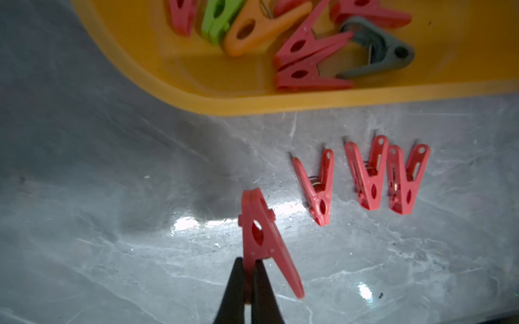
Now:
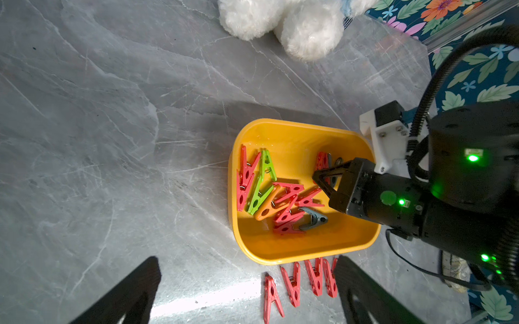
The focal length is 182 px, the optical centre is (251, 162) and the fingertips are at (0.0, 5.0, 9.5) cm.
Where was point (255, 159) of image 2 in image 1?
out of view
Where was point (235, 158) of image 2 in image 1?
out of view
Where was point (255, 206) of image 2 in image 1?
[219, 15]
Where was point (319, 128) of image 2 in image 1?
out of view
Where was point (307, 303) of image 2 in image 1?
[346, 221]
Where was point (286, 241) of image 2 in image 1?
[300, 96]
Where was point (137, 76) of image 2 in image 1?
out of view
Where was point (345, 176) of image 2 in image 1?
out of view
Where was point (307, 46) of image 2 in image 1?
out of view
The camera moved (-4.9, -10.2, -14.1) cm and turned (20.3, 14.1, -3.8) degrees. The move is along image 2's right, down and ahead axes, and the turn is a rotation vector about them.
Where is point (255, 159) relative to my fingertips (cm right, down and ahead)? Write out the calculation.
Same point in image 1: out of view, so can't triangulate
Estimated depth: about 27.9 cm
Right of the camera = (x - centre x) * depth / focal length = (255 - 251) * 27.9 / 182 = 0.6 cm
Down from the camera = (y - centre y) * depth / focal length = (159 - 162) * 27.9 / 182 = -0.5 cm
Offset = (right, down, depth) - fingertips = (0.6, -0.5, 27.9) - (0.0, 5.0, 9.5) = (0.6, -5.5, 18.4) cm
Would the fingertips close on that exact spot? no
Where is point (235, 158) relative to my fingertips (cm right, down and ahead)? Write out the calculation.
Same point in image 1: out of view, so can't triangulate
Estimated depth: about 20.7 cm
Right of the camera = (x - centre x) * depth / focal length = (235 - 251) * 20.7 / 182 = -1.8 cm
Down from the camera = (y - centre y) * depth / focal length = (158 - 162) * 20.7 / 182 = -0.5 cm
Offset = (right, down, depth) - fingertips = (-1.8, -0.5, 20.7) - (0.0, 5.0, 9.5) = (-1.8, -5.5, 11.2) cm
Would the fingertips close on that exact spot? no
